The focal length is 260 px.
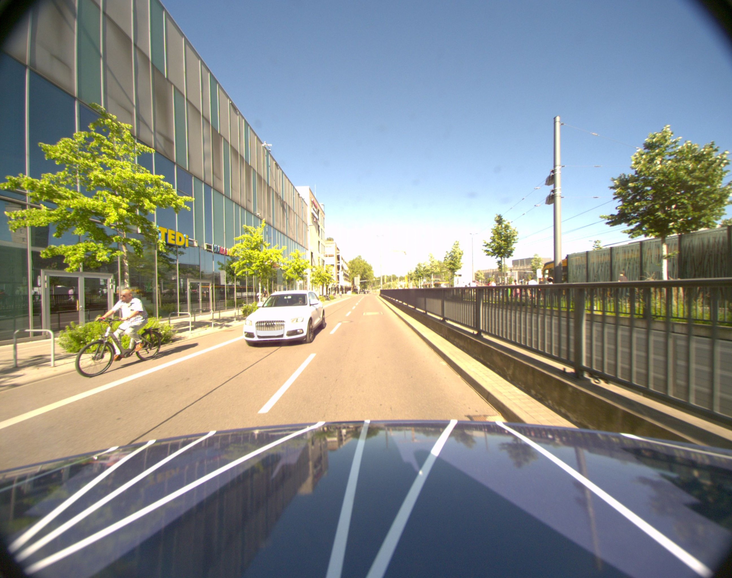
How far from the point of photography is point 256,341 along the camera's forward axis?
22.6ft

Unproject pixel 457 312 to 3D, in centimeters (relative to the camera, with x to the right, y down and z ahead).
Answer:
(221, 50, 630)

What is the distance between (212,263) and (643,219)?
2237 cm

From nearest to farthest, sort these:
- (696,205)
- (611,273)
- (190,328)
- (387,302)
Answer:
(696,205), (611,273), (190,328), (387,302)

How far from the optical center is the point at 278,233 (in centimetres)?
3187

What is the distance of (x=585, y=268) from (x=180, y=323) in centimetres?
2081

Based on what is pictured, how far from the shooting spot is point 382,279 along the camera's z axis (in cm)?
6371

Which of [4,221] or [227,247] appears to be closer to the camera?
[4,221]

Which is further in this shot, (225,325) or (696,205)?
(225,325)

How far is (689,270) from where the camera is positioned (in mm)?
8376

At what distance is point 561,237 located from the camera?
41.8 ft

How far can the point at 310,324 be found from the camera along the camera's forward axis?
8.06 meters

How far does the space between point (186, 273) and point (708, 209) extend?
88.4ft

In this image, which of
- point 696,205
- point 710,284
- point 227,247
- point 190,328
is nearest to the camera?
point 696,205

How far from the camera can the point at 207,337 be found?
409 inches

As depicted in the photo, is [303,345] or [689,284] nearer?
[303,345]

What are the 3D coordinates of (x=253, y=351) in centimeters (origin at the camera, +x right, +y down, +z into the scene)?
(-333, 175, 751)

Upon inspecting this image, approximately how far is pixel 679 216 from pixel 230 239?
79.3 feet

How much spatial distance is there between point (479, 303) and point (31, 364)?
1107cm

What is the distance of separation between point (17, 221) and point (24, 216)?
77.5 inches

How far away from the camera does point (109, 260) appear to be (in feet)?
24.9

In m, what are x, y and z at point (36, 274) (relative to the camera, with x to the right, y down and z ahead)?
(-11.09, -0.59, 8.60)

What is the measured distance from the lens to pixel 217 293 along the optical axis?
62.2 ft
